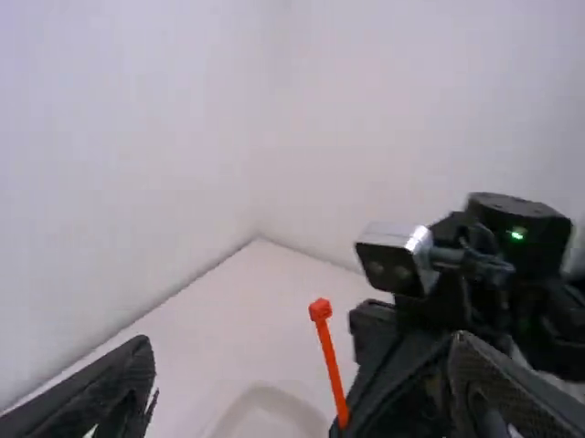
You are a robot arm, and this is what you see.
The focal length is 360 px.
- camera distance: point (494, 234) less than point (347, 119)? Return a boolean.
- True
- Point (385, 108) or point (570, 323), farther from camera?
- Point (385, 108) is further.
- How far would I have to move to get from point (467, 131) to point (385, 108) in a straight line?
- Around 196 millimeters.
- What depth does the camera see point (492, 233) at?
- 241 millimeters from the camera.
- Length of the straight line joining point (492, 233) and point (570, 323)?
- About 83 millimeters, straight-line.
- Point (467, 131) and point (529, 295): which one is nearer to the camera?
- Point (529, 295).
